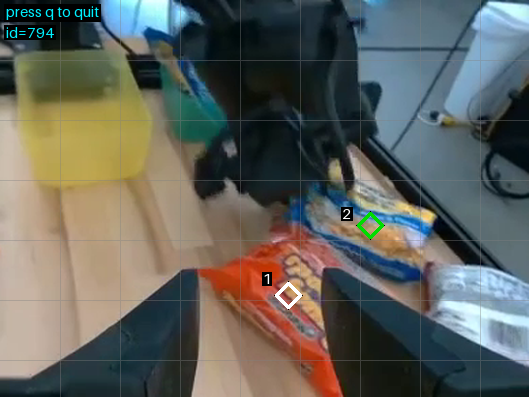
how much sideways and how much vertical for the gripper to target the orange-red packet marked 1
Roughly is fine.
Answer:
Right by 4 cm / down by 13 cm.
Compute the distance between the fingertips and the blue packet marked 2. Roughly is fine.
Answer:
35 cm.
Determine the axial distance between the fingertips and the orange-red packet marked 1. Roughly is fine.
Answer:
20 cm.
